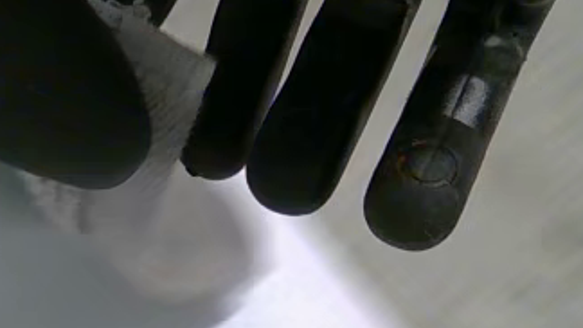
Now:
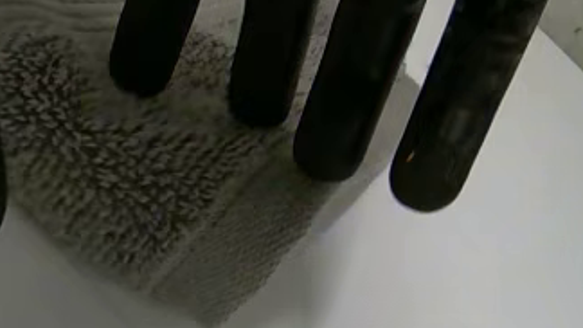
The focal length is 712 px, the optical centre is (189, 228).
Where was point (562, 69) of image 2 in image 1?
out of view
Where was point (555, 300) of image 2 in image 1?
out of view
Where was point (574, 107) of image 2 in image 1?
out of view
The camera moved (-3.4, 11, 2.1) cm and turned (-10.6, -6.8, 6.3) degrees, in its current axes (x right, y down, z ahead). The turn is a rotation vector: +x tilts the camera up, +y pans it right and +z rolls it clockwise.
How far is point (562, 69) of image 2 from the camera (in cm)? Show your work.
Match in image 1: out of view, so can't triangulate
Depth by eye ≈ 52.6 cm
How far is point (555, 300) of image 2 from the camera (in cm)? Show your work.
Match in image 1: out of view, so can't triangulate
Depth by eye ≈ 27.2 cm
